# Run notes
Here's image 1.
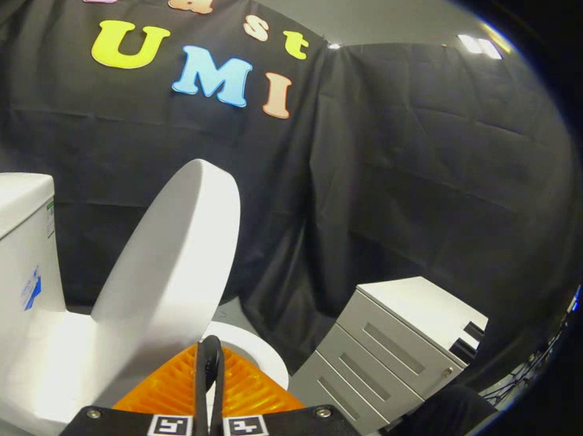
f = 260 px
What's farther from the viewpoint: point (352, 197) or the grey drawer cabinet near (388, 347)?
point (352, 197)
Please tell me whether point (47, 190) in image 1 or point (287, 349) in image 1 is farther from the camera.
point (287, 349) in image 1
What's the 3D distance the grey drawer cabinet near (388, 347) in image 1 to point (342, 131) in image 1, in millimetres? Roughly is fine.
approx. 1170mm
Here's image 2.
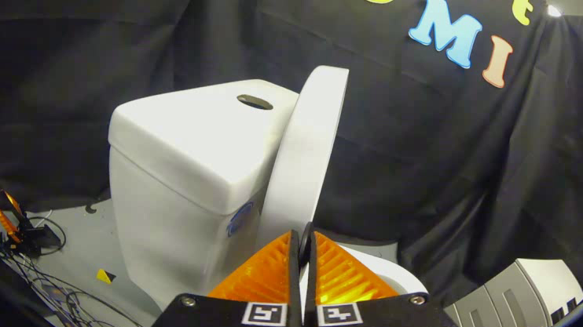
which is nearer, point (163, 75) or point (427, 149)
point (163, 75)
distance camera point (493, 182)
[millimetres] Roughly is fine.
approx. 977mm
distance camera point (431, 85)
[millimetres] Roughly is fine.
approx. 939mm
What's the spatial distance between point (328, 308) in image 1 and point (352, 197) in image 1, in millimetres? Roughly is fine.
approx. 606mm
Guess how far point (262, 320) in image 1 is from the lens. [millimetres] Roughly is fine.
approx. 1106mm
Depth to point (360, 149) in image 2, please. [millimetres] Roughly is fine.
approx. 1046mm
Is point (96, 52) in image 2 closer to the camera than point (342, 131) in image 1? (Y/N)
Y
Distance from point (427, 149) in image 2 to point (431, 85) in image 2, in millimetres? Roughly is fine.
approx. 333mm
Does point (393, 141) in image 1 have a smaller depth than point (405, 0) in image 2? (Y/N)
N
